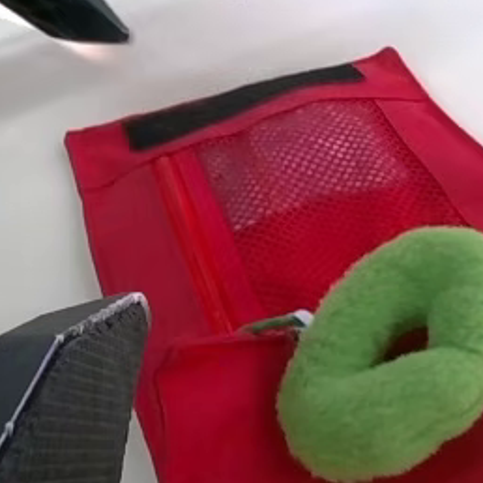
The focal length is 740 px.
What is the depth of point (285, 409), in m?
0.195
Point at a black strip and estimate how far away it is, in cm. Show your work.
Location: (244, 102)
Edges: (128, 136), (360, 72)
Span in the image = √((360 − 128)² + (136 − 72)²) = 241 px
Physical span ≈ 12.4 cm
Depth = focal length × physical span ÷ span in the image = 740 × 12.4 ÷ 241 = 38.1 cm
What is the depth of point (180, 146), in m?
0.340
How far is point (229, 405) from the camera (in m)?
0.212
